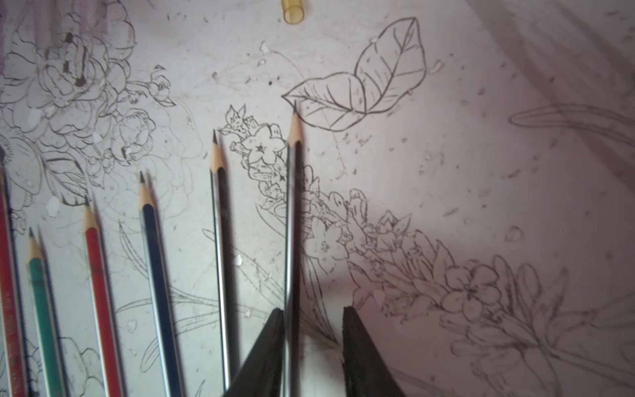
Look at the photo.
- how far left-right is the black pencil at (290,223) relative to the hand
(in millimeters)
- left by 11 mm
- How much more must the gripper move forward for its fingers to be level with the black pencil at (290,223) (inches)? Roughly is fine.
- 1 in
